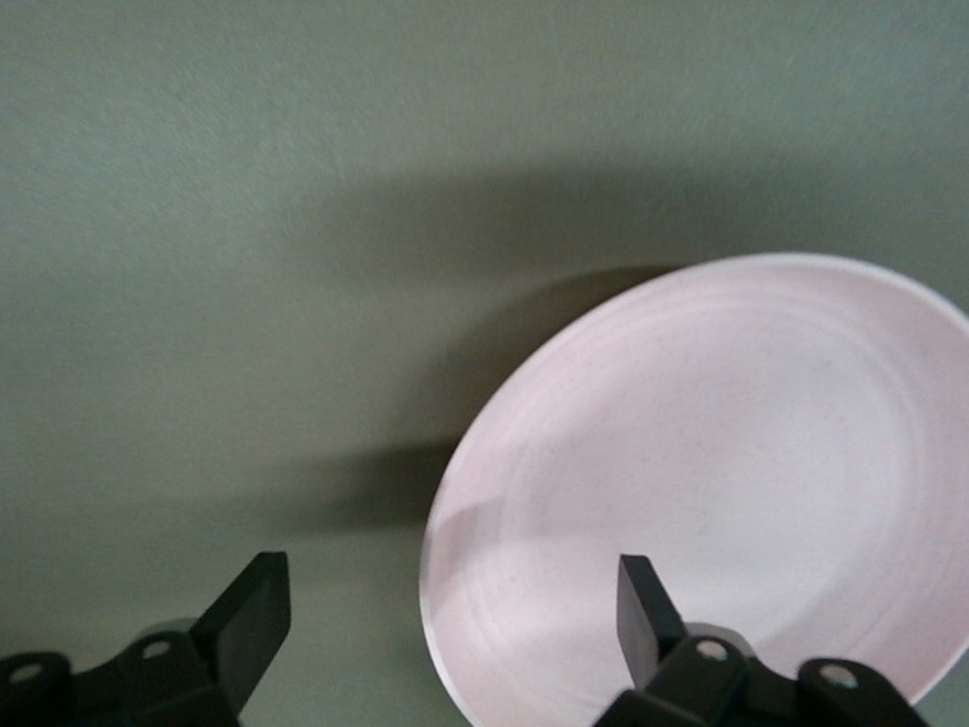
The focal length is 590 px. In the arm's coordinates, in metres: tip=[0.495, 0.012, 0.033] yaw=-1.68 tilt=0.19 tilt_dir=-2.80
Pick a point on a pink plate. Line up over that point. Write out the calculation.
Pink plate: pixel (748, 423)
Going straight down, the gripper lands at: (450, 541)
Error right in the picture ~ 0.105 m
Error up in the picture ~ 0.031 m
Picture right, in the arm's axes = (cos(yaw), sin(yaw)) = (cos(-1.68), sin(-1.68)) = (-0.109, -0.994)
Picture up, in the arm's axes = (-sin(yaw), cos(yaw)) = (0.994, -0.109)
Move = error right * picture right + error up * picture up = 0.105 * (-0.109, -0.994) + 0.031 * (0.994, -0.109) = (0.019, -0.108) m
Target = tip + move = (0.495, 0.012) + (0.019, -0.108) = (0.514, -0.096) m
Length of the move = sqrt(0.019**2 + (-0.108)**2) = 0.110 m
Lined up before moving (within 0.02 m)? 0.110 >= 0.02, so no
